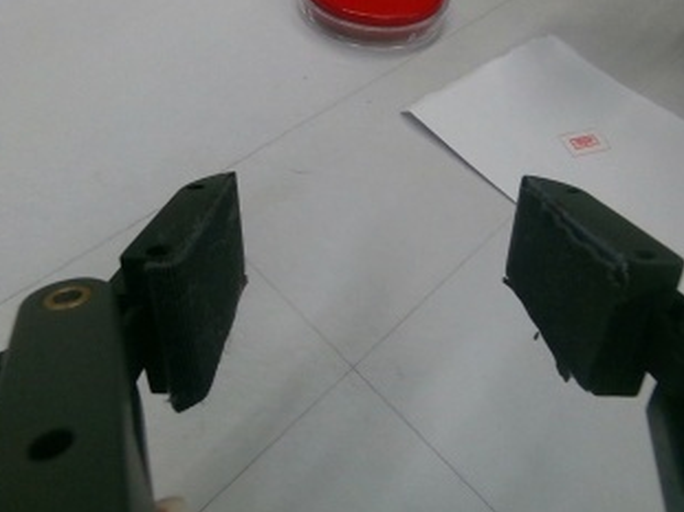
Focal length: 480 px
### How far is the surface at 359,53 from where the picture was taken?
233 mm

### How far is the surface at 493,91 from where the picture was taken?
225 mm

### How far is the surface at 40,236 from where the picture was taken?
162 mm

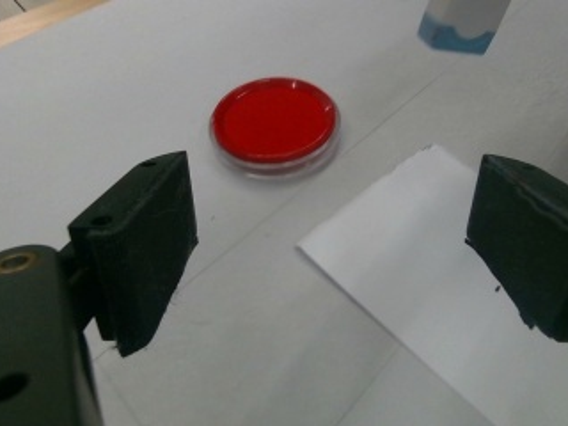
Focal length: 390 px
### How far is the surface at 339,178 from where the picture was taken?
218 mm

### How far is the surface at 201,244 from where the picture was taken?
199 mm

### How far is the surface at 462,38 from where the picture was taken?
138 mm

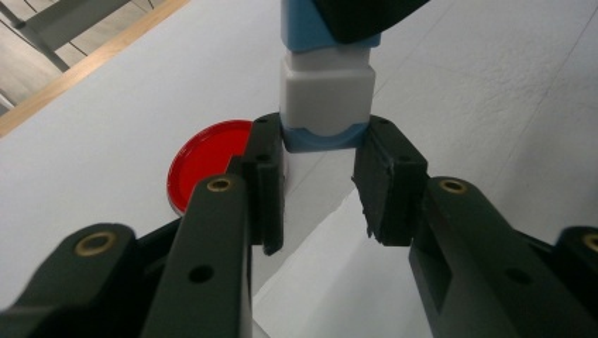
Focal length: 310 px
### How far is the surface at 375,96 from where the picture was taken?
216 mm

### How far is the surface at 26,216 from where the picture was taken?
229 mm

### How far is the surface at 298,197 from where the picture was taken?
184 mm

